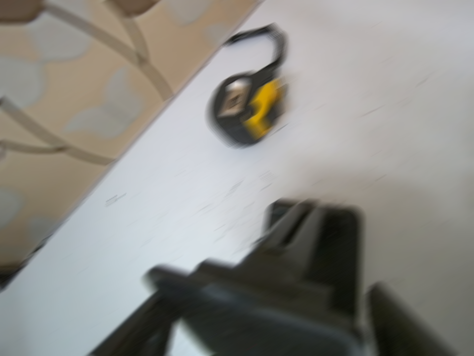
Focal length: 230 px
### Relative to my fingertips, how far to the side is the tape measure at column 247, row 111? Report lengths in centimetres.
2 centimeters left.

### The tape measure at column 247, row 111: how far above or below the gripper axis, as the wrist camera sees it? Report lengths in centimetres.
4 centimeters up.

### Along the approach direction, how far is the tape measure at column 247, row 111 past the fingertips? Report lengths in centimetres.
Approx. 13 centimeters.

